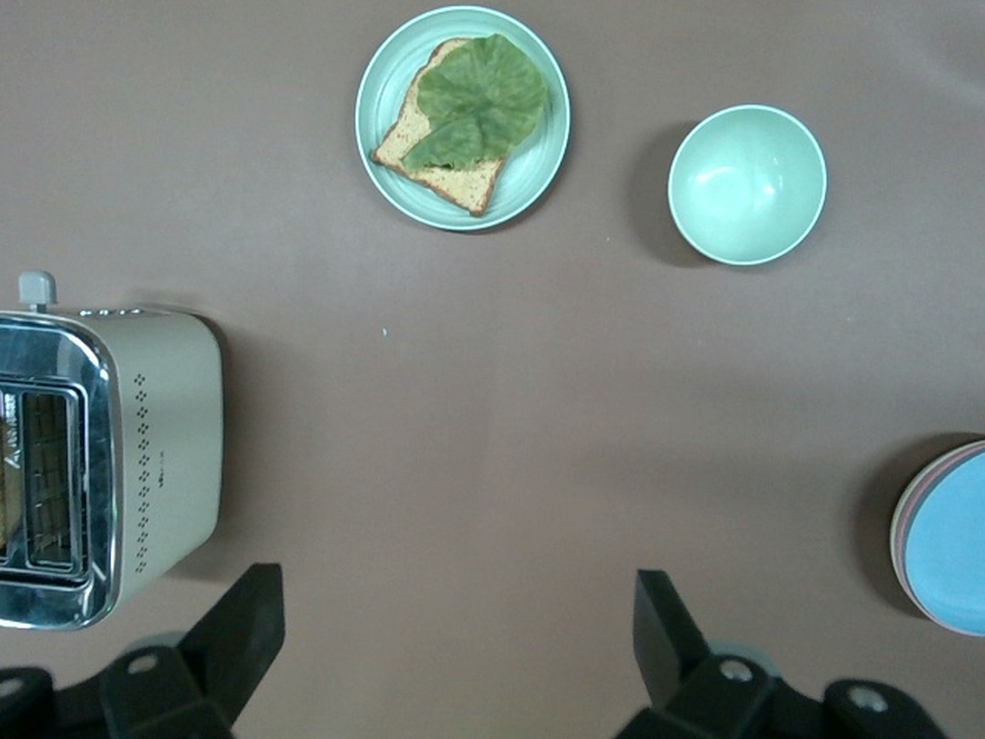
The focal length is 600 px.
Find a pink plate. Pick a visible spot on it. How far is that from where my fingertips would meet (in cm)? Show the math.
Where the fingertips would meet: pixel (459, 601), depth ≈ 16.4 cm
Pink plate: pixel (902, 524), depth ≈ 56.0 cm
Ahead = object depth - fingertip depth = 56.0 - 16.4 = 39.6 cm
Right of the fingertips ≈ 39.5 cm
Down from the fingertips ≈ 7.8 cm
Total distance = sqrt(ahead^2 + right^2 + down^2) = sqrt(39.6^2 + 39.5^2 + 7.8^2) = 56.5 cm
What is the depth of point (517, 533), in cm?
61.8
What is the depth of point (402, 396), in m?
0.607
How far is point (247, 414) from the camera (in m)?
0.619
